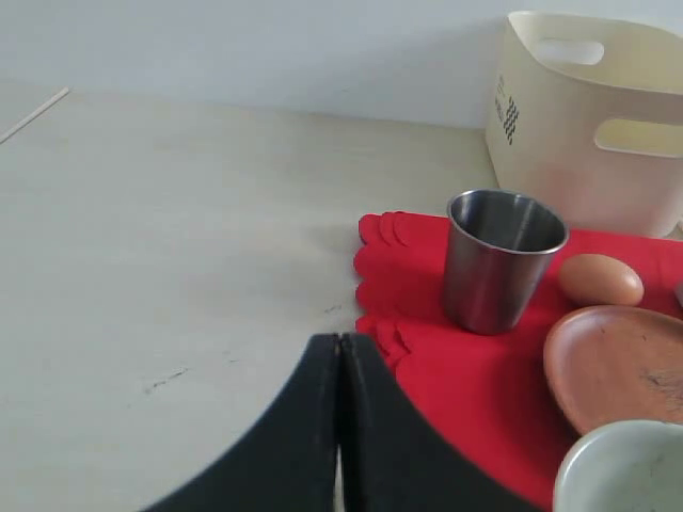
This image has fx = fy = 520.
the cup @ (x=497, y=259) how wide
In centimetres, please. It measures about 6.5 centimetres.
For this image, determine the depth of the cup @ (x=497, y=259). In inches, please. Somewhere near 12.6 inches.
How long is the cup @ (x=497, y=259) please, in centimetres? Around 10.1 centimetres long.
